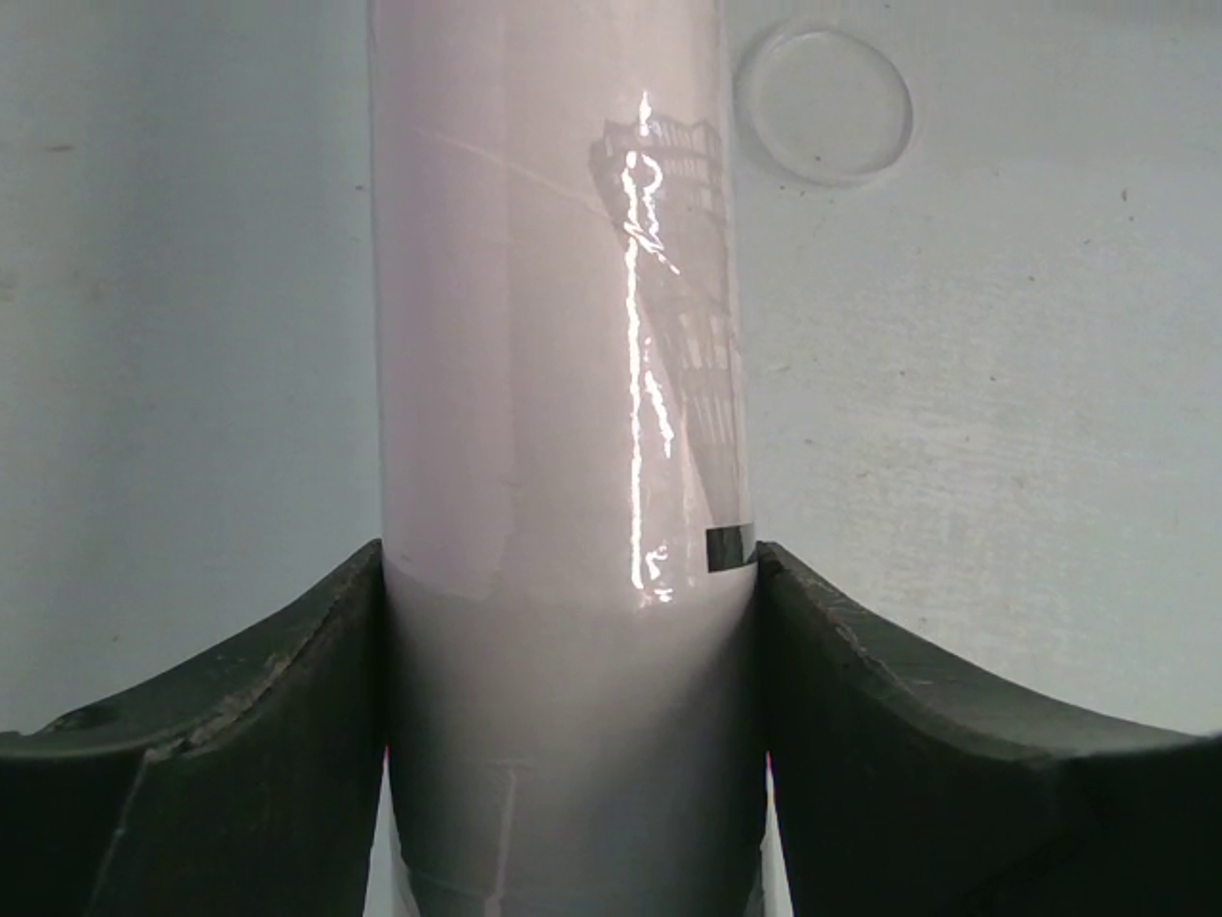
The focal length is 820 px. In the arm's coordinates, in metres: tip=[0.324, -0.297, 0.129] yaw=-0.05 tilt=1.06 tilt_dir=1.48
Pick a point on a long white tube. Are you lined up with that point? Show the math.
Long white tube: pixel (575, 759)
Going straight down, the gripper lands at: (579, 559)
Offset right in the image ≈ -0.003 m
Offset up in the image ≈ -0.028 m
Image right, in the arm's axes = (cos(yaw), sin(yaw)) = (cos(-0.05), sin(-0.05)) = (0.999, -0.050)
Image up, in the arm's axes = (-sin(yaw), cos(yaw)) = (0.050, 0.999)
Move = offset right · image right + offset up · image up = -0.003 · (0.999, -0.050) + (-0.028) · (0.050, 0.999) = (-0.004, -0.028) m
New position = tip + move = (0.324, -0.297) + (-0.004, -0.028) = (0.320, -0.325) m
Length of the move = √((-0.004)² + (-0.028)²) = 0.028 m
Lined up (within 0.02 m)? 0.028 ≥ 0.02, so no
